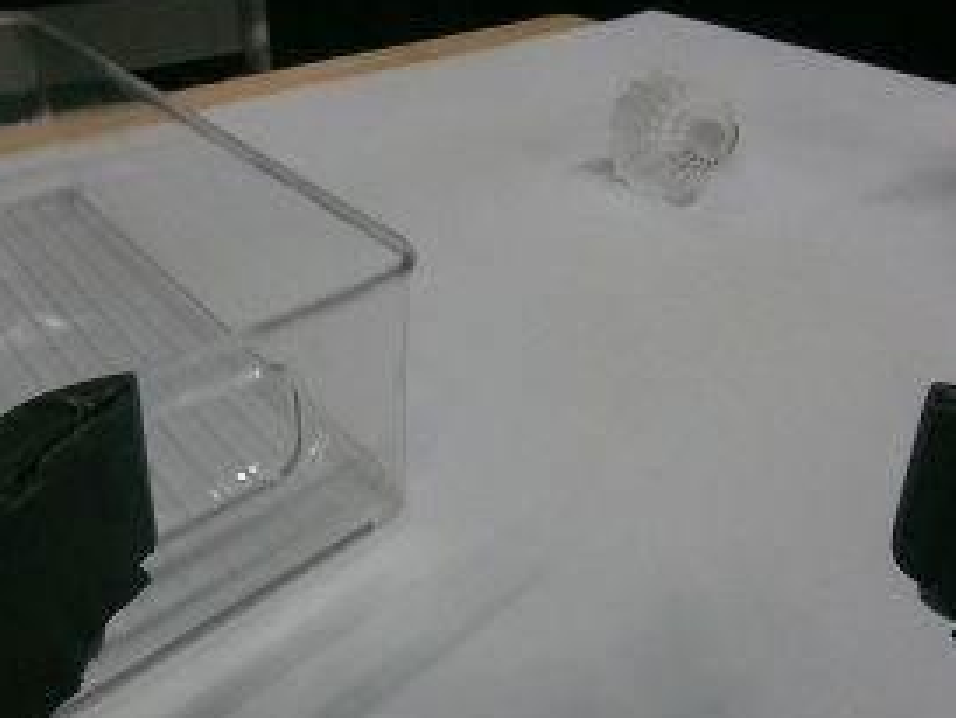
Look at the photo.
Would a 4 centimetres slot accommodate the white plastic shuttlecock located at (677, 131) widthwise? nope
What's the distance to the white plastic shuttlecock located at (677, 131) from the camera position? Measured from the camera, the white plastic shuttlecock located at (677, 131) is 38.4 centimetres away.
